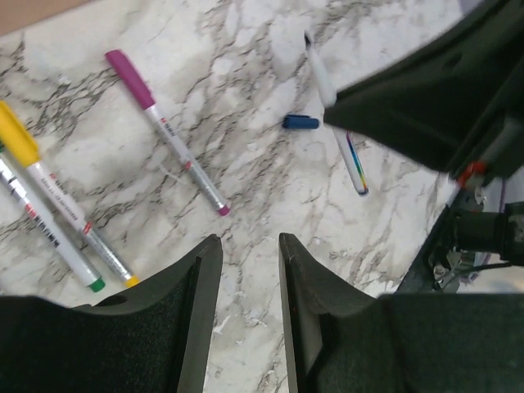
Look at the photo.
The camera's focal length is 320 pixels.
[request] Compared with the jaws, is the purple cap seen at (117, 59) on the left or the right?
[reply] left
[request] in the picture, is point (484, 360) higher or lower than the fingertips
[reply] lower
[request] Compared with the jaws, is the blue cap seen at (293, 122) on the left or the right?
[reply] right
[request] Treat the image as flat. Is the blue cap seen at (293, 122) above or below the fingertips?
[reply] above
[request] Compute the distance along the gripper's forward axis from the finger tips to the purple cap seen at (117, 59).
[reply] 12.7 centimeters
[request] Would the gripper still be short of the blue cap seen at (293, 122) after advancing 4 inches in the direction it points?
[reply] yes
